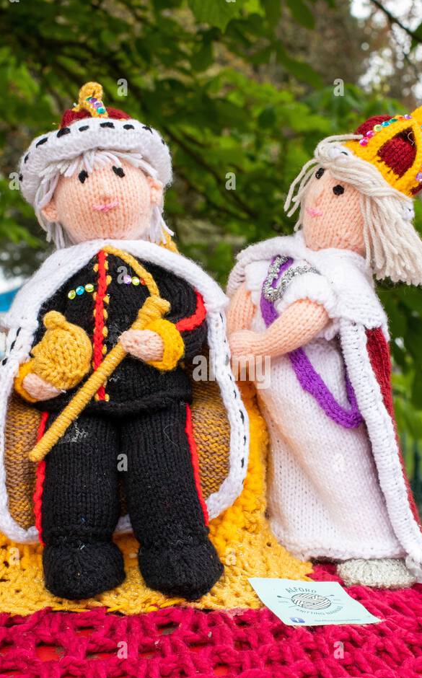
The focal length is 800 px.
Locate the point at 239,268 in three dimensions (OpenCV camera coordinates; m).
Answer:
(0.04, -0.10, 1.17)

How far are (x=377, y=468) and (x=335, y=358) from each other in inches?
6.2

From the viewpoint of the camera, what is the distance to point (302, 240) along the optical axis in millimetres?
1147

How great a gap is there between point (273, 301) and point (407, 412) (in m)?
1.21

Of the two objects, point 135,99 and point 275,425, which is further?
point 135,99

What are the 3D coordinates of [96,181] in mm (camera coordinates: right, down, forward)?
(-144, -197, 1030)

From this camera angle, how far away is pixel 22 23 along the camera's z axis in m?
2.14

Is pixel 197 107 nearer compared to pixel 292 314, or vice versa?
pixel 292 314

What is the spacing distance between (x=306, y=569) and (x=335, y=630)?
15cm

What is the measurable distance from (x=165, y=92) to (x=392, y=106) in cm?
89

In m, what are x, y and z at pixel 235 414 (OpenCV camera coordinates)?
(0.03, 0.10, 1.02)

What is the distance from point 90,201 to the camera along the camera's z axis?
104 centimetres

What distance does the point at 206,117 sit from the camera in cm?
205

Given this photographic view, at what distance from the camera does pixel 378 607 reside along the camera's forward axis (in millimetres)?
960

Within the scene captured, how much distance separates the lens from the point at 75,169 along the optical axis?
104 centimetres

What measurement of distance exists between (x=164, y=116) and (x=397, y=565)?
1412 millimetres

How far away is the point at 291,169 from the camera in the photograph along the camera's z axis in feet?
7.72

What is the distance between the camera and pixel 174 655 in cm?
85

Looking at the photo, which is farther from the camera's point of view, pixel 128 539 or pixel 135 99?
pixel 135 99

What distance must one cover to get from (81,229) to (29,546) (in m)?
0.42

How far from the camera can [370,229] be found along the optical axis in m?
1.09
